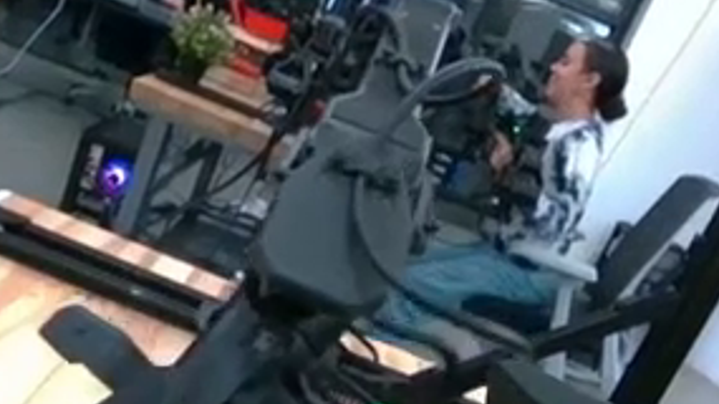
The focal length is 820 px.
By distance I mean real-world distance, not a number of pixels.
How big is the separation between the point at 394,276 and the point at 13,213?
27.61 inches

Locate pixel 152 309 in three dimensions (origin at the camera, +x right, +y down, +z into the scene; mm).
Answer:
(-220, 114, 844)

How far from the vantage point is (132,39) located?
11.326 feet

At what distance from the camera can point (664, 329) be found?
850mm

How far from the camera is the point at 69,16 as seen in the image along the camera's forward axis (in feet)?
12.226

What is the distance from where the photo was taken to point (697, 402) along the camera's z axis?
12.948ft

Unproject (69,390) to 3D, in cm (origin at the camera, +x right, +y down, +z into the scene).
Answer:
(-24.3, 15.7, 65.1)

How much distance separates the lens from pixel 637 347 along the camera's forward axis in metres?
0.884

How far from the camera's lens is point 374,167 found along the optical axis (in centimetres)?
35.7

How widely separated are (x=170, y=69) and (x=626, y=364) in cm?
165.2

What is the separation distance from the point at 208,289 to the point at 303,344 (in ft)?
1.939

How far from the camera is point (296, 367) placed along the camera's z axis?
1.242 feet

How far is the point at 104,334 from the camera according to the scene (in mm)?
322

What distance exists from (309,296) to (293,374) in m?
0.058

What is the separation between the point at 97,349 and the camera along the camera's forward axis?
0.319 meters

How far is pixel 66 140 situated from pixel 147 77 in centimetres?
204.7

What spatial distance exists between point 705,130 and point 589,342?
11.171ft

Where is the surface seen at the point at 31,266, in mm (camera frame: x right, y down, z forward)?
(-348, 68, 829)
